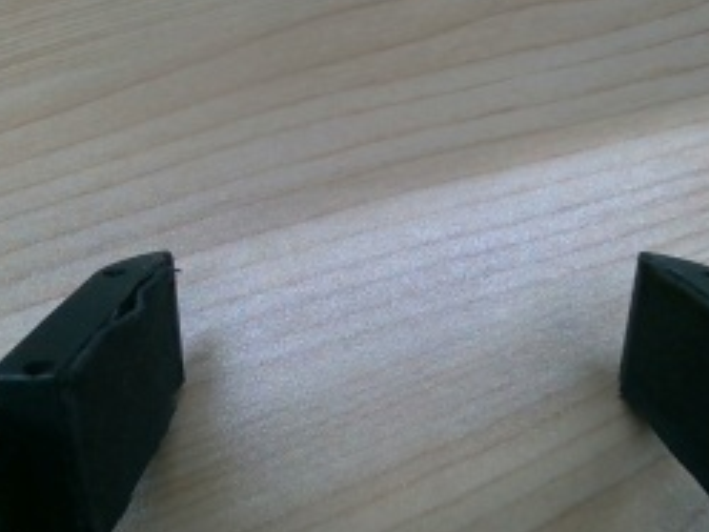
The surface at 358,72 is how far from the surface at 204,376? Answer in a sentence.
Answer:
The surface at 358,72 lies at a distance from the surface at 204,376 of about 7.5 cm.
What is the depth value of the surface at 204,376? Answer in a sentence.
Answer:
Measured from the camera, the surface at 204,376 is 10.5 cm away.
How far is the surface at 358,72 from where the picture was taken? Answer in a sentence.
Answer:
The distance from the camera to the surface at 358,72 is 13.8 cm.
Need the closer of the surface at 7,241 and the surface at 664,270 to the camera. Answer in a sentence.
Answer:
Of the surface at 664,270 and the surface at 7,241, the one nearer the lens is the surface at 664,270.
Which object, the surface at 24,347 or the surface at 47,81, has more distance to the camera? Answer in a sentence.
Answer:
Of the two, the surface at 24,347 and the surface at 47,81, the farther is the surface at 47,81.
